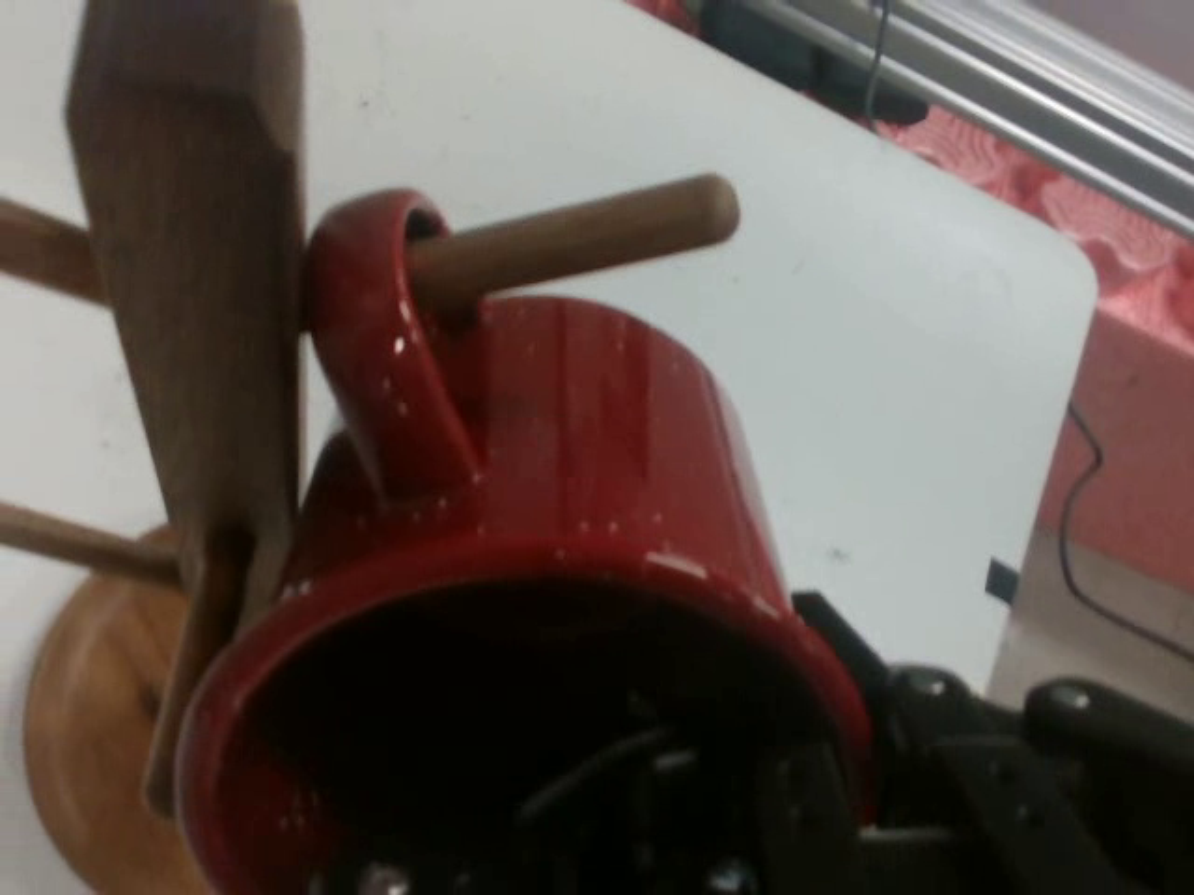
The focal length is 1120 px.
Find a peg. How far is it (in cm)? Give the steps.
Position in the image: (577, 234)
Edges: (411, 280), (739, 203)
Span in the image = √((739 − 411)² + (280 − 203)²) = 337 px
Actual span ≈ 4.6 cm
Depth = focal length × actual span ÷ span in the image = 1120 × 4.6 ÷ 337 = 15.3 cm
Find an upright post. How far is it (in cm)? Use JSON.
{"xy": [189, 241], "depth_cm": 13.3}
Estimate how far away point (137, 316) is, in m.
0.14
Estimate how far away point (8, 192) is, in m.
0.46
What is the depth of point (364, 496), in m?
0.16
